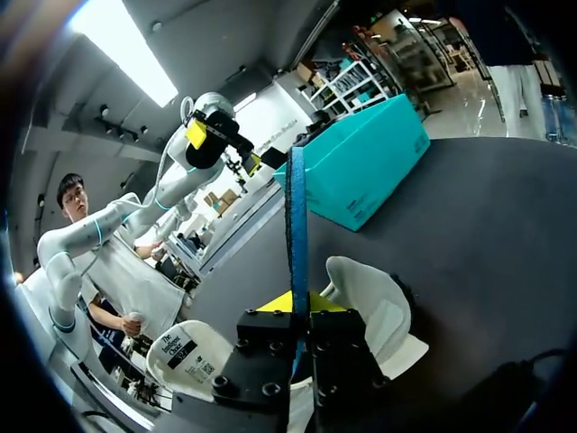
Q: Work out how far the point at column 326, row 229 is from the camera's viewpoint. Tell me briefly.
A: I'd estimate 411mm.
Q: Estimate the distance between the camera and the insole at pixel column 297, row 221. Tell me briefly.
A: Depth: 81mm.
Q: Please determine how far apart the point at column 353, row 106 and the insole at pixel column 297, row 221 are. Tell me briefly.
A: It comes to 4259mm.
Q: Please report the distance between the lens and the point at column 301, row 280. Tell me briefly.
A: I'd estimate 87mm.
Q: the depth at the point at column 276, row 308? Tell me briefly.
A: Around 94mm.
Q: Is the point at column 353, row 106 nearer to the camera than the point at column 323, row 96, or the other way round? Tell me briefly.
A: The point at column 353, row 106, it seems.
Q: I'd like the distance from the camera to the point at column 269, row 76. Tell me briefly.
A: The camera is 3895mm from the point at column 269, row 76.
